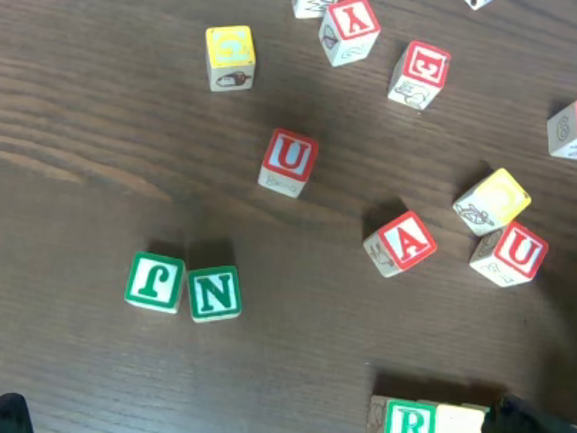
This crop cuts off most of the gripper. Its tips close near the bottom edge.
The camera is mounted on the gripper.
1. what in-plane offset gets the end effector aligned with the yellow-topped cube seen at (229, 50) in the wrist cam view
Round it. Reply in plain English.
2 cm left and 6 cm up should do it.
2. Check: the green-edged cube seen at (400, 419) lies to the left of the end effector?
Nope.
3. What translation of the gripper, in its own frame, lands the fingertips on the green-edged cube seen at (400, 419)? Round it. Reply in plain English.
The fingertips will meet the green-edged cube seen at (400, 419) after a gripper-frame move of 9 cm right, 13 cm down and 13 cm forward.
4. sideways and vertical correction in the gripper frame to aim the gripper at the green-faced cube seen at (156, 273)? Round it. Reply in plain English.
To center the green-faced cube seen at (156, 273) on the tool axis, the gripper moves 6 cm left and 6 cm down.
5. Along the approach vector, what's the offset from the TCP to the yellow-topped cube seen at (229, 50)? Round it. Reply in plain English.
About 26 cm.
